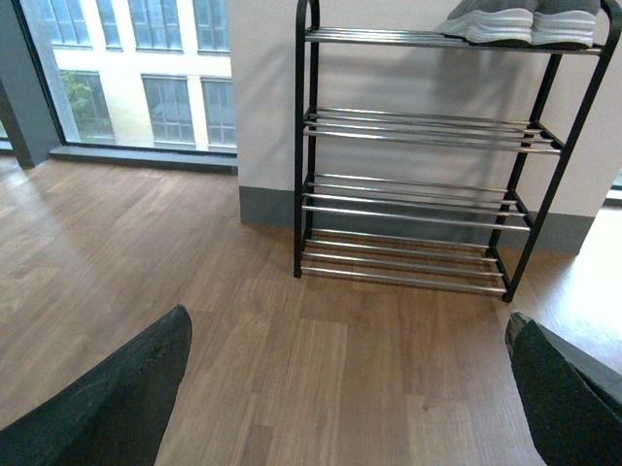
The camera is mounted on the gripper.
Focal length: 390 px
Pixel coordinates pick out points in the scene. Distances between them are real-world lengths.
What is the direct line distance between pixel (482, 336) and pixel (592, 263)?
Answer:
47.0 centimetres
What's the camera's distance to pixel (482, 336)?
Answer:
77.1 centimetres
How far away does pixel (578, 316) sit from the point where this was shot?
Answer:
82.3 centimetres
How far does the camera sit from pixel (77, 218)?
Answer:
113.9 centimetres
